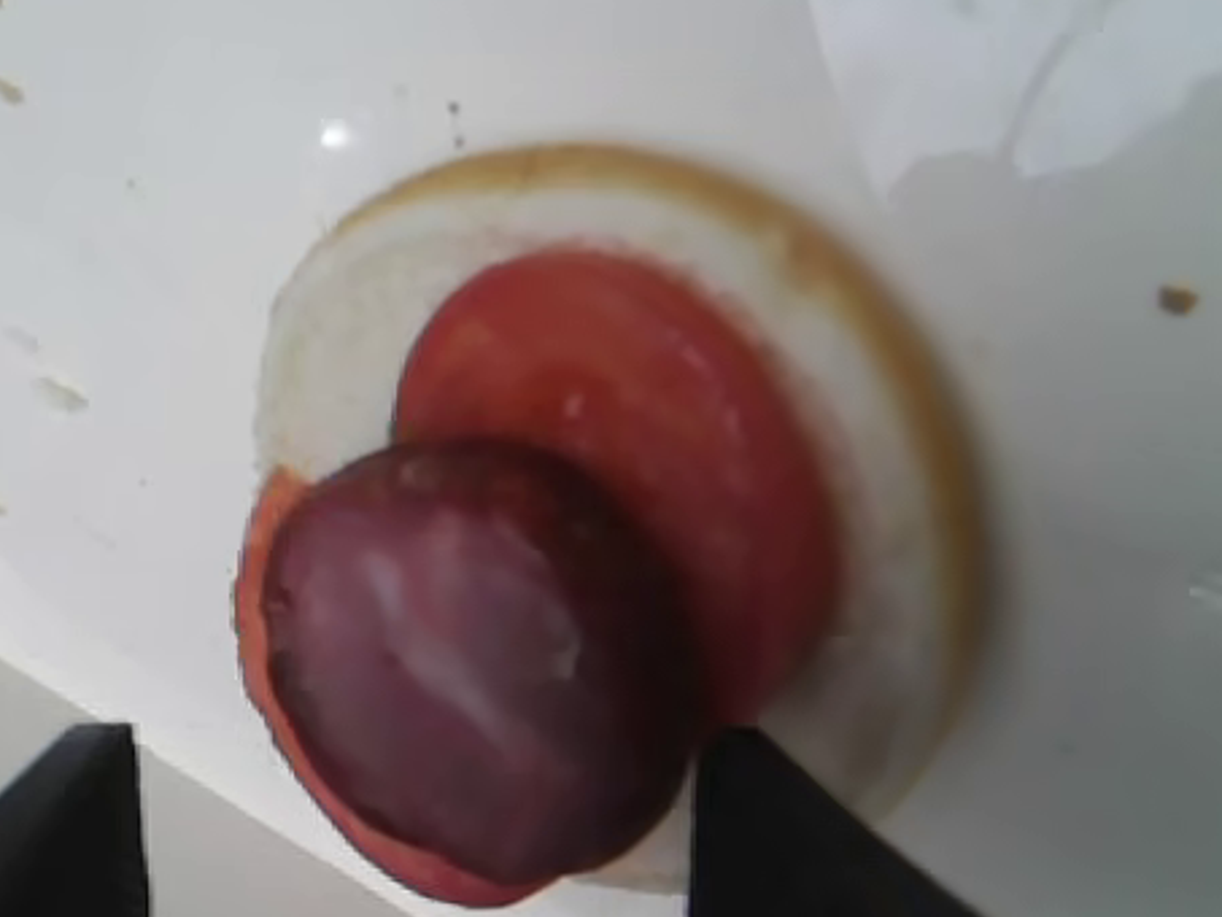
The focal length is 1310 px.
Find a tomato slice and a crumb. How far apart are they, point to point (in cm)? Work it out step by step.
Tomato slice: at (578, 351), depth ≈ 13.5 cm
Crumb: at (1177, 298), depth ≈ 12.3 cm
Difference in the image plane ≈ 5.4 cm
Depth difference = 13.5 − 12.3 = 1.2 cm
Distance = √(difference in the image plane² + depth difference²) = √(5.4² + 1.2²) = 5.5 cm
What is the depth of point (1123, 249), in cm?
12.4
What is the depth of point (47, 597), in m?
0.24
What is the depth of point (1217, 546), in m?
0.13
